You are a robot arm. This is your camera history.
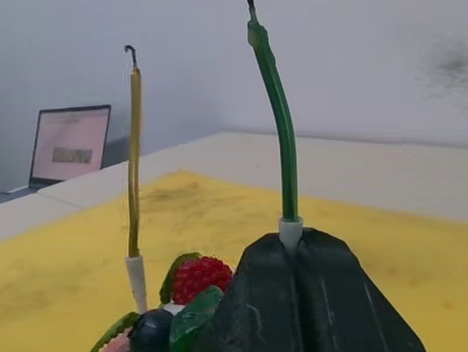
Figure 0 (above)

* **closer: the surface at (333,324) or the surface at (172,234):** the surface at (333,324)
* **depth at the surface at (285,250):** 3.3 inches
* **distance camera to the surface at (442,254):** 12.1 inches
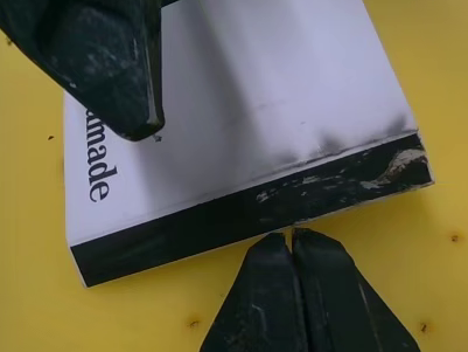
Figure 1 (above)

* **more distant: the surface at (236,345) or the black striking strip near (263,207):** the black striking strip near (263,207)
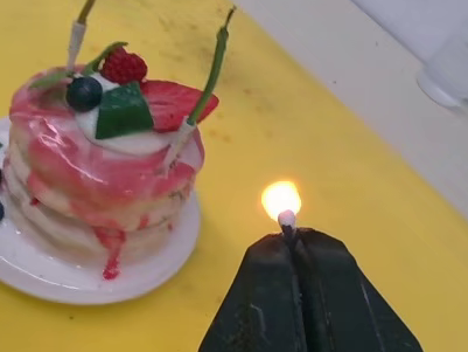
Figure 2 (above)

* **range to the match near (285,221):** 4.4 inches
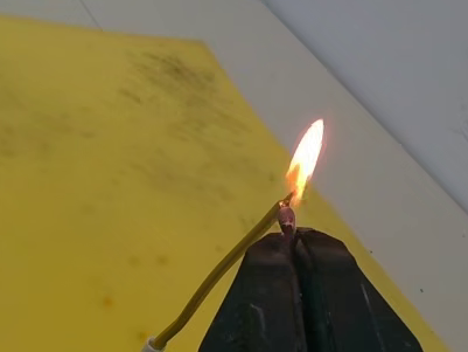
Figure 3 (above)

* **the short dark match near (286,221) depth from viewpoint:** 4.1 inches
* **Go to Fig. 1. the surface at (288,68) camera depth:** 4.5 inches
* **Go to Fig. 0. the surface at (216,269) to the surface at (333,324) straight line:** 3.0 inches
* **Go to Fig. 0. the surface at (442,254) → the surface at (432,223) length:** 2.1 inches
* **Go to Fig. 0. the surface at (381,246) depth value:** 13.0 inches
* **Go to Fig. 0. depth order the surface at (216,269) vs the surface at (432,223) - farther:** the surface at (432,223)
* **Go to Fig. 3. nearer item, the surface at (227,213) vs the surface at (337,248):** the surface at (337,248)
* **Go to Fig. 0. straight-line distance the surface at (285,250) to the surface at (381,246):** 10.5 inches
